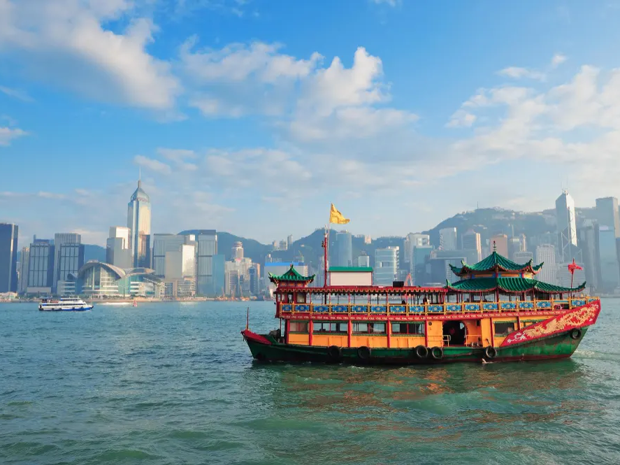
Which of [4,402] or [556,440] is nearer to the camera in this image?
[556,440]

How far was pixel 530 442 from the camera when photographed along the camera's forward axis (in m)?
17.1

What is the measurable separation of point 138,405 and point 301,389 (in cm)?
821

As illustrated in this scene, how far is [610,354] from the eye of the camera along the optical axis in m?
38.7

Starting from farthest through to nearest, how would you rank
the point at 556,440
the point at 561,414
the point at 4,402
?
1. the point at 4,402
2. the point at 561,414
3. the point at 556,440

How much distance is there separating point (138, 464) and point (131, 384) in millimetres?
13509

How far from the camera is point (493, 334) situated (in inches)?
1237

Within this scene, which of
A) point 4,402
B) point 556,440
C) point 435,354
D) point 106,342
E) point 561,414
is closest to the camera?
point 556,440

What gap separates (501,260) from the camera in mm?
33525

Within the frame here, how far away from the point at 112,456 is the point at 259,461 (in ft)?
16.8

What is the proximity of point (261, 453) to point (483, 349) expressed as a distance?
62.3ft

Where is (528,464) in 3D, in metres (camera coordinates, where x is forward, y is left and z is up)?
(15.34, -6.94, -7.37)

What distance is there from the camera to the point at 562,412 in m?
20.9

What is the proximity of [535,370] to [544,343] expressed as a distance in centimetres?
255

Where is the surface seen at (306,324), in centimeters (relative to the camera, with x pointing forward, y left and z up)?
(3206, 24, -611)

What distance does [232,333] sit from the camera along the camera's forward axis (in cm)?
6536

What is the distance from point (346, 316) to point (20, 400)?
736 inches

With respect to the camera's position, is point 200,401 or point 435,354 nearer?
point 200,401

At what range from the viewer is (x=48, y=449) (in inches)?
678

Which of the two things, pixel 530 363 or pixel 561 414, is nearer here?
pixel 561 414

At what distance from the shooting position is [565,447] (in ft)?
54.9

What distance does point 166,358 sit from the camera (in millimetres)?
39291

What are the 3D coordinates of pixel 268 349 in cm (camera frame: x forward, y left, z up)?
(3238, 277, -792)
